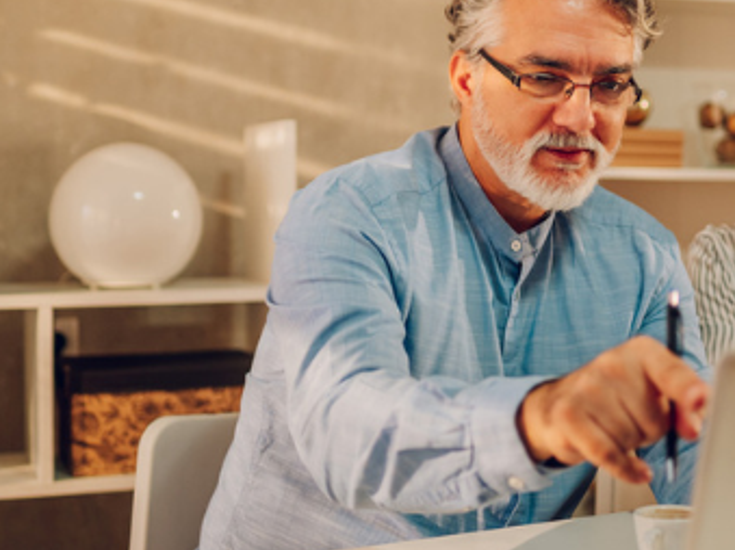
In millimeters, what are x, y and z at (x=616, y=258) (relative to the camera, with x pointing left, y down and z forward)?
(-322, -21, 1538)

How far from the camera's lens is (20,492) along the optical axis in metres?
2.46

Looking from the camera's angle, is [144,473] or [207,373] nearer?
[144,473]

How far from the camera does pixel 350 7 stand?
3019 millimetres

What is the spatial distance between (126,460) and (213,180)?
2.43 ft

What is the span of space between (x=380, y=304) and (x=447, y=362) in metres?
0.17

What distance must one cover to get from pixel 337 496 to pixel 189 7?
2.02 m

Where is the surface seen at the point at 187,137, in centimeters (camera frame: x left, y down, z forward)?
(43, -33, 293)

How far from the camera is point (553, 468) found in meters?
0.94

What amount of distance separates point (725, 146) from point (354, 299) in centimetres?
200

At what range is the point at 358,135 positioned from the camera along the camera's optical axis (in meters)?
3.04

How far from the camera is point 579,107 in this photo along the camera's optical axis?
1424mm

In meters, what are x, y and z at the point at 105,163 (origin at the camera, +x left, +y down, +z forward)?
(0.53, -0.23, 2.53)

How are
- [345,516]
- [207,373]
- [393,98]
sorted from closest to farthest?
[345,516]
[207,373]
[393,98]

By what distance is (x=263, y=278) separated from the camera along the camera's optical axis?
2.74m

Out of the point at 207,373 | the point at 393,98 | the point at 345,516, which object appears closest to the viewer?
the point at 345,516

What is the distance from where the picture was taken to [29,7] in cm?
282

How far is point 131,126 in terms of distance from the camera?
9.49 feet

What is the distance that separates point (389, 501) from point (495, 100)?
581 millimetres

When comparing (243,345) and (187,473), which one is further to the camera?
(243,345)

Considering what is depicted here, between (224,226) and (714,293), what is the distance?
1.48 m

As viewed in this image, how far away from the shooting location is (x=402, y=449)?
102cm
